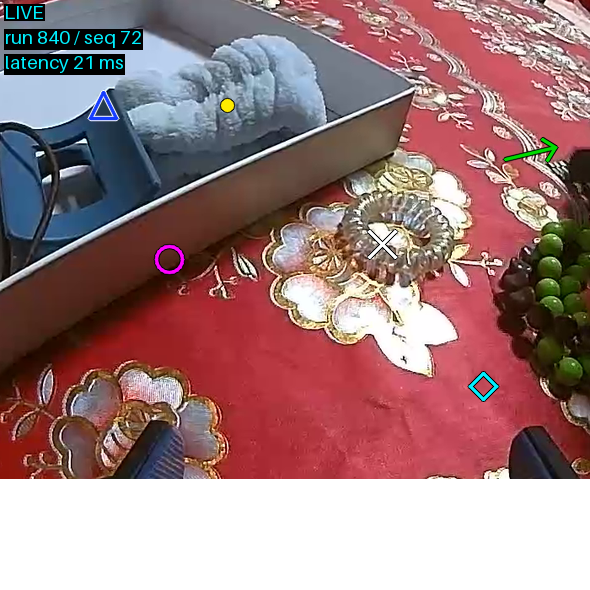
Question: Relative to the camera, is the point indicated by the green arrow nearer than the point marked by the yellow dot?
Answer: no

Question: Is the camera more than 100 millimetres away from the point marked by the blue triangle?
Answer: yes

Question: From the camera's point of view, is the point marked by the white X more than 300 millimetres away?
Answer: no

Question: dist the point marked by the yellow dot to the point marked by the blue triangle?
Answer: approximately 46 millimetres

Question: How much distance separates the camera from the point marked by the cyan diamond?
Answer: approximately 147 millimetres

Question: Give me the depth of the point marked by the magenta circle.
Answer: approximately 160 millimetres

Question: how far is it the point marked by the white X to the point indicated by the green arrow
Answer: approximately 165 millimetres

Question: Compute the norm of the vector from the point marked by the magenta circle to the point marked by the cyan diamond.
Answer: approximately 105 millimetres

